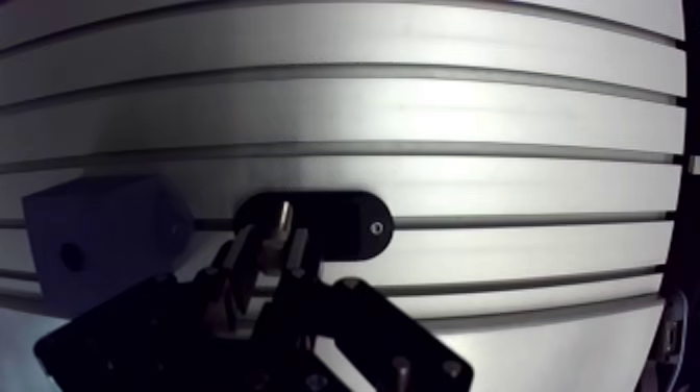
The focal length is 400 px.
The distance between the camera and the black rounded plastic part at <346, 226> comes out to 9 inches.
